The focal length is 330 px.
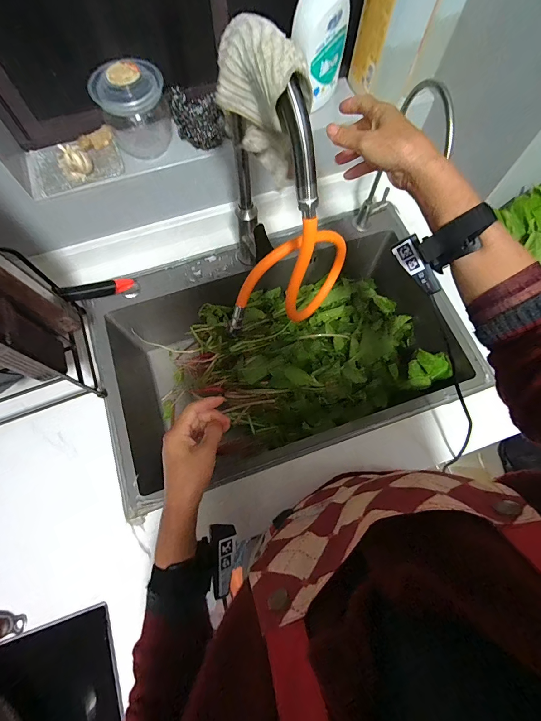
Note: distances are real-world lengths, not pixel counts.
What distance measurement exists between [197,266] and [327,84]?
0.41 m

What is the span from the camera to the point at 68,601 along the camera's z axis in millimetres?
509

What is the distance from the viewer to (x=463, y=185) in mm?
309

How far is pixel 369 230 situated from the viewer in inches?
28.80

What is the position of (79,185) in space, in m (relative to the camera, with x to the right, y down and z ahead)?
(-0.321, -0.294, 0.551)

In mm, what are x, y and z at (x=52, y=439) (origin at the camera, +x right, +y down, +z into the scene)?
(-383, 138, 575)

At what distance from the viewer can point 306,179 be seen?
1.132ft

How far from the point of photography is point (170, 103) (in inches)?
21.68

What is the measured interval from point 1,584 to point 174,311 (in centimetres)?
63.8

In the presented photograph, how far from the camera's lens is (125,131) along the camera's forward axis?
1.852ft

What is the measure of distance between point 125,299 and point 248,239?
0.922ft

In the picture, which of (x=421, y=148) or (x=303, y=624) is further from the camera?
(x=421, y=148)

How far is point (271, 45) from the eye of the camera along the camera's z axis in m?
0.28

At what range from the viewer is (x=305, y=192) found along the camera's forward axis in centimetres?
35.4

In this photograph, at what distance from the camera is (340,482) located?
1.502 ft

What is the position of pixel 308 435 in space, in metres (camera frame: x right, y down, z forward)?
(0.081, 0.160, 0.700)

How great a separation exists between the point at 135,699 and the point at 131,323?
719mm

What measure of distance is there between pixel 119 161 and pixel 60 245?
7.29 inches

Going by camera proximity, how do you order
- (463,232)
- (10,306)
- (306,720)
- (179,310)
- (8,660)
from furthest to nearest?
(179,310) > (8,660) > (10,306) > (463,232) > (306,720)

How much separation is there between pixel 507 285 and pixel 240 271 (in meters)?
0.48

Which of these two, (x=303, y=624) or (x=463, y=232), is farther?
(x=463, y=232)

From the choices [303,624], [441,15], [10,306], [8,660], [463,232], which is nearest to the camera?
[303,624]

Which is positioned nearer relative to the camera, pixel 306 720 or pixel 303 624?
pixel 306 720
